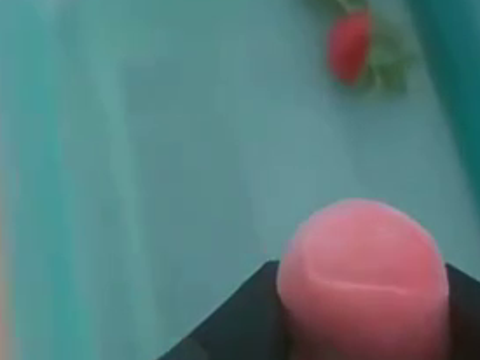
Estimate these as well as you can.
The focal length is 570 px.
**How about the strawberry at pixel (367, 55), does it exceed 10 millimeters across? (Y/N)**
Y.

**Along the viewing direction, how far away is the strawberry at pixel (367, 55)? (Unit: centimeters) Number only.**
24.3

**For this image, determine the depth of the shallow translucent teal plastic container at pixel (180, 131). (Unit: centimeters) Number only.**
24.3

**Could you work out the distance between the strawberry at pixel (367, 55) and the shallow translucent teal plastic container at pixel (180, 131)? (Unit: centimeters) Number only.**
8.7

